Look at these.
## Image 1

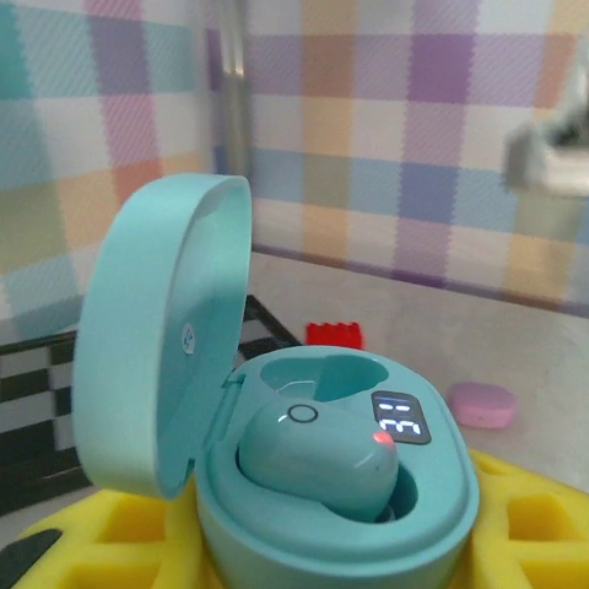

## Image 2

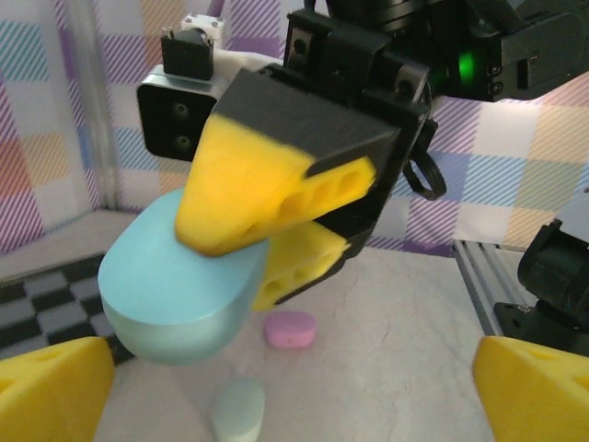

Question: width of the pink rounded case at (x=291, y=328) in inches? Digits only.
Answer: 2.3

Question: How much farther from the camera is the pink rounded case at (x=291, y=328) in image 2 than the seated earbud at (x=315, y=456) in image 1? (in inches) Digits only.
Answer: 13.2

